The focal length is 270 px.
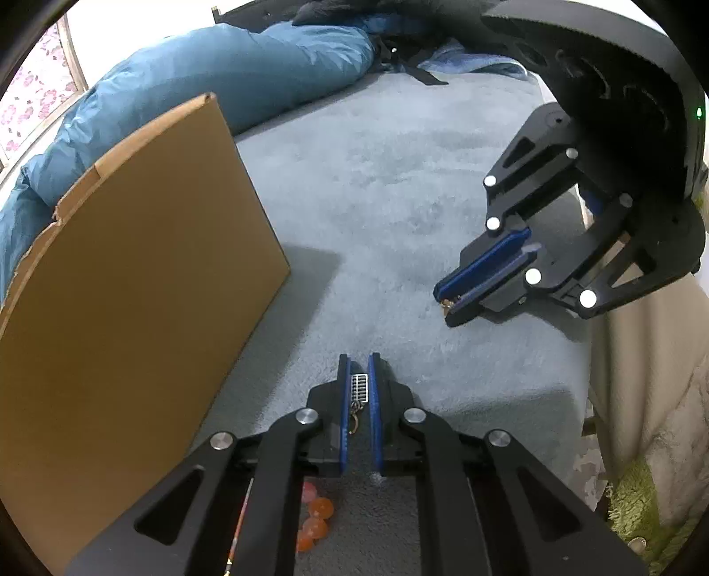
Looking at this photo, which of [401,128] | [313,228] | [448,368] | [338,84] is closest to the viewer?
[448,368]

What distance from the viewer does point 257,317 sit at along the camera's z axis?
0.458ft

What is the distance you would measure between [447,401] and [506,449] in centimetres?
4.6

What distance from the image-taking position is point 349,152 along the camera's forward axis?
0.806 feet

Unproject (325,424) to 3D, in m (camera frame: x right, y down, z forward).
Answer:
(-0.009, 0.038, 0.076)

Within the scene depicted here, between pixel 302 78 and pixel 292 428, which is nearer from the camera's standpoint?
pixel 292 428

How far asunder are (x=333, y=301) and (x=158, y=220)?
0.096m

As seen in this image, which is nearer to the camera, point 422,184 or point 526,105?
point 422,184

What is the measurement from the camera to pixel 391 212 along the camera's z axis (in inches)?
7.06

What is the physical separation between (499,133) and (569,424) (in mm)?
290

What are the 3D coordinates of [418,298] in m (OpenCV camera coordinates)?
(0.032, 0.000, 0.137)

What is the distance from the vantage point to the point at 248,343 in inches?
5.40

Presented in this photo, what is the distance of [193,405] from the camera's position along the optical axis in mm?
105

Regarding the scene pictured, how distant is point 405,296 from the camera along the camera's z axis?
0.457ft

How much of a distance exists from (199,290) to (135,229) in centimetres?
3.9

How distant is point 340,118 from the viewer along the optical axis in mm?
311

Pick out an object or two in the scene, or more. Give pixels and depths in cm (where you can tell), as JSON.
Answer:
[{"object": "cardboard box", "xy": [133, 288], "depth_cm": 6.8}, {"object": "small silver ladder-shaped charm", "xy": [359, 389], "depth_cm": 11.4}, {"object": "blue quilt", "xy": [199, 80]}]

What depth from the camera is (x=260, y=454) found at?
59 millimetres
